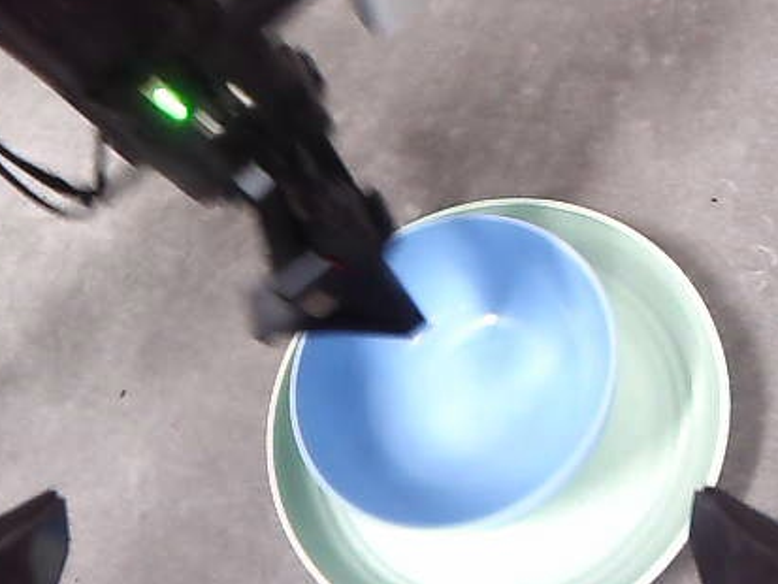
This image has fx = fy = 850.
left or right from the fingertips to the green plate located at (648, 466): Right
end effector advance needed to reach the green plate located at (648, 466): 19.1 centimeters
fingertip plane to the blue bowl located at (458, 381): 24.7 centimeters
left or right from the fingertips to the blue bowl located at (458, 381): Right
